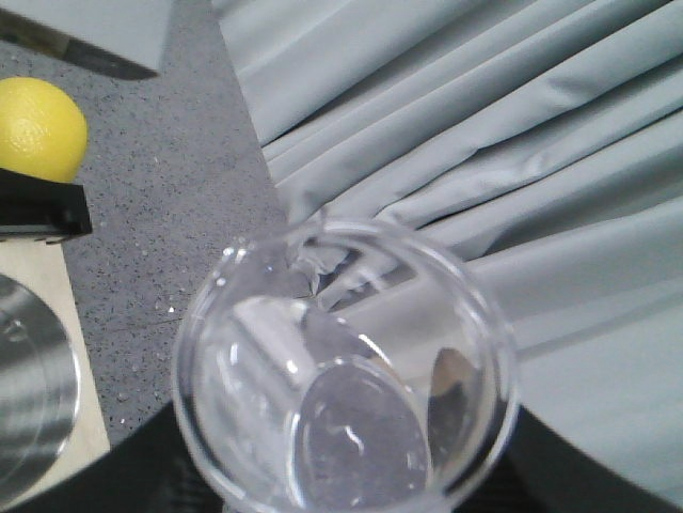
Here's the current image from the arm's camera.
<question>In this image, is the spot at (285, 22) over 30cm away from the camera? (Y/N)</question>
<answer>Y</answer>
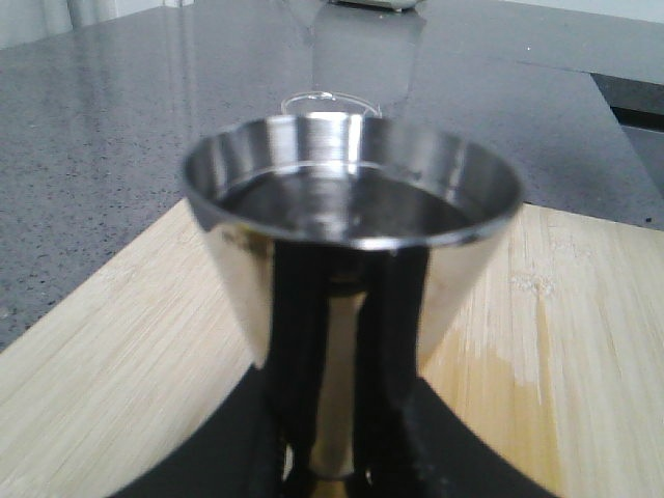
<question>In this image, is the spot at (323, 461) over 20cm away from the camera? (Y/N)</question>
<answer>N</answer>
